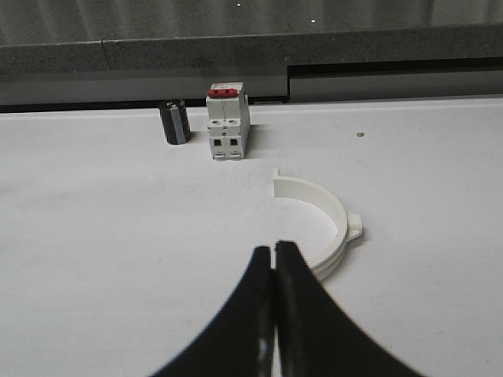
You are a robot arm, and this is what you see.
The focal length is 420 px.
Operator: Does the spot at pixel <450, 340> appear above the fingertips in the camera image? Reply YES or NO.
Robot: NO.
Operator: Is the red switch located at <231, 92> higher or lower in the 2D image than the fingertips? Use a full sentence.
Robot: The red switch located at <231, 92> is higher in the 2D image.
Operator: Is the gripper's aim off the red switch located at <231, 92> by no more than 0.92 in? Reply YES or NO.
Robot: NO
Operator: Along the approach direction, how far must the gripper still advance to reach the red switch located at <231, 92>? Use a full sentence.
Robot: For the fingertips to be even with the red switch located at <231, 92>, the arm must advance 33.2 cm.
